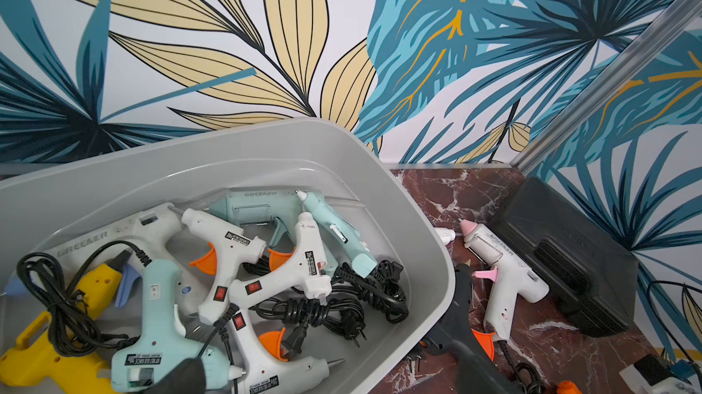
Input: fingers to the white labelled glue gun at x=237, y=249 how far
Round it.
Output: 0.25 metres.
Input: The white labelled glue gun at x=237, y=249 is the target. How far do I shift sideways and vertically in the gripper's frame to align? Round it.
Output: 0.11 metres to the left, then 0.09 metres down.
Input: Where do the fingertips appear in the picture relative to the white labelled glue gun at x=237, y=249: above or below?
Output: Below.
